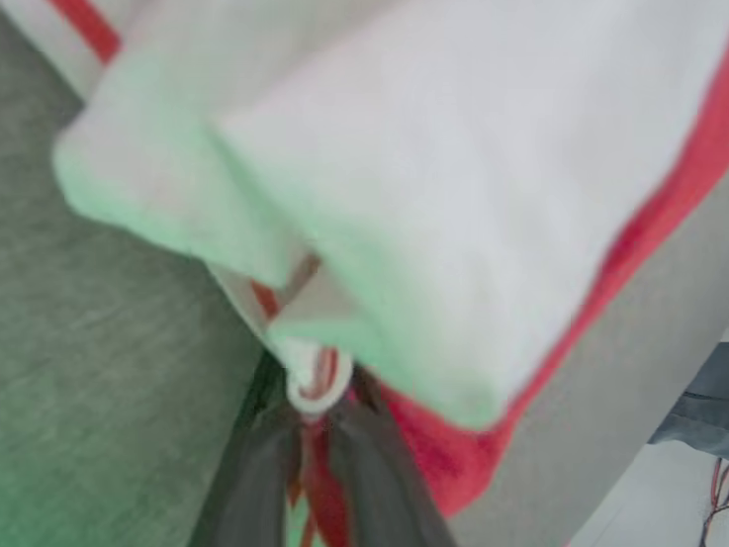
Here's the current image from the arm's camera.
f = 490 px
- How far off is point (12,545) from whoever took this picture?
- approximately 6.7 centimetres
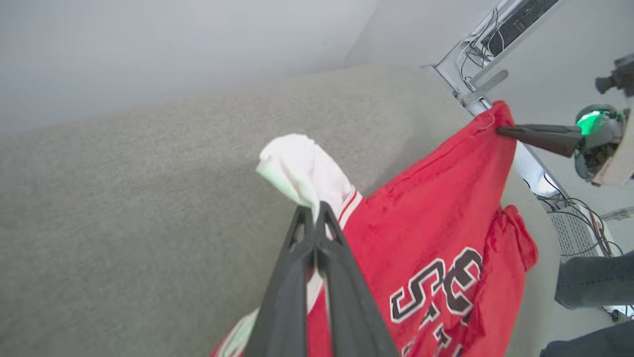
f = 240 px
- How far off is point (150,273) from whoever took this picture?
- approximately 17.0 centimetres
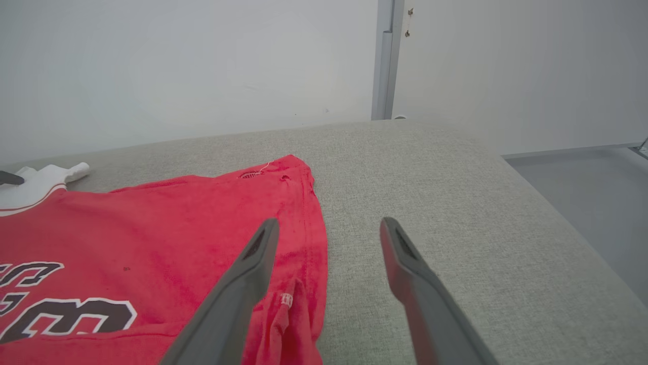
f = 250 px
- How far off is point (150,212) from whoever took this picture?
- approximately 24.1 centimetres
